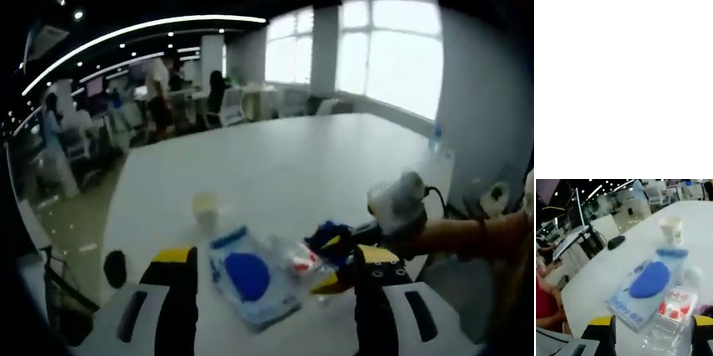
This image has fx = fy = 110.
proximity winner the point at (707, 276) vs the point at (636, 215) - the point at (707, 276)
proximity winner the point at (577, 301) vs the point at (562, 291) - the point at (577, 301)
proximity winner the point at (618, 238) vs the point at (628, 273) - the point at (628, 273)
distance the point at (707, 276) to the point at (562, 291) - 56.0 centimeters
